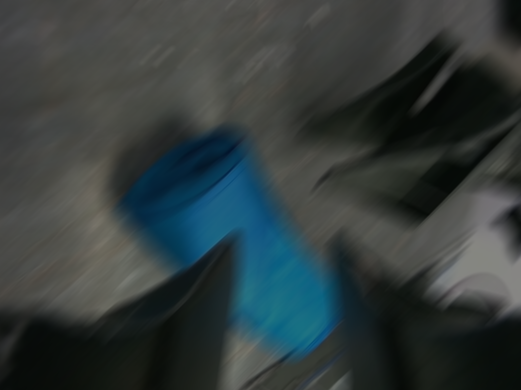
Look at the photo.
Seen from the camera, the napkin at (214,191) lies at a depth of 18.6 centimetres.
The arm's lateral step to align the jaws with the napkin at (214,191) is 3.6 centimetres to the left.
